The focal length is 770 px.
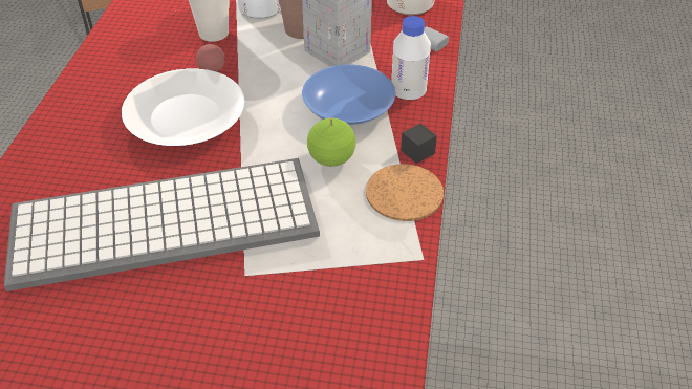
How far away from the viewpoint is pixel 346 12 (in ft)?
3.561

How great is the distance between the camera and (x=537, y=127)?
2470mm

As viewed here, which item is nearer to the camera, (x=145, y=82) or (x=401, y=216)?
(x=401, y=216)

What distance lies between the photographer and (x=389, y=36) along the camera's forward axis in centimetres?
121.0

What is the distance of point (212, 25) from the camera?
46.29 inches

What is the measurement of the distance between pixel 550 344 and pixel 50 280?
1.359 meters

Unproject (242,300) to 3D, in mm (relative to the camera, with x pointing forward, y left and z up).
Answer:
(848, 114, -117)

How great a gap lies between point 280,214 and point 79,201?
0.812 feet

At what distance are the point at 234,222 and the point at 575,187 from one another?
1594mm

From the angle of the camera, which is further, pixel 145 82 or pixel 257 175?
pixel 145 82

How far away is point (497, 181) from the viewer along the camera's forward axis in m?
2.295

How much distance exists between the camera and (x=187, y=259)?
34.86 inches

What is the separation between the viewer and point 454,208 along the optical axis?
87.35 inches

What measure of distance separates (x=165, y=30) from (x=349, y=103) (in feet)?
1.150

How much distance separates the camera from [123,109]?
104.7 centimetres

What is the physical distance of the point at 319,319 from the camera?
0.831 m

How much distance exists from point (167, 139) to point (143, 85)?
4.60 inches

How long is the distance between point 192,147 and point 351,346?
1.238ft

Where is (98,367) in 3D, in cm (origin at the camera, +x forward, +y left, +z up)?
(78.8, 25.5, -17.8)

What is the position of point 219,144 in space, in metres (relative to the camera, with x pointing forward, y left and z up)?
(1.030, 0.170, 0.068)
